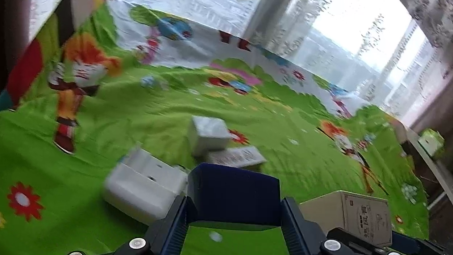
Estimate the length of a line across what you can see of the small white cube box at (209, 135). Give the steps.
Real size ≈ 4.5 cm
Endpoints: (205, 116), (212, 150)
Size in the image = √((212 − 205)² + (150 − 116)²) = 35 px
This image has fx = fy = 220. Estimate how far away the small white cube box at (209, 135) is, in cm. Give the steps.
Depth = focal length × real size / size in the image = 220 × 4.5 / 35 = 28.3 cm
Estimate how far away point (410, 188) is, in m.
0.460
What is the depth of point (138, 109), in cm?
29.1
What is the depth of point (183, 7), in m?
0.513
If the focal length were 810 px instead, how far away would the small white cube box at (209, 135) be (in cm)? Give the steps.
Depth = focal length × real size / size in the image = 810 × 4.5 / 35 = 104.1 cm
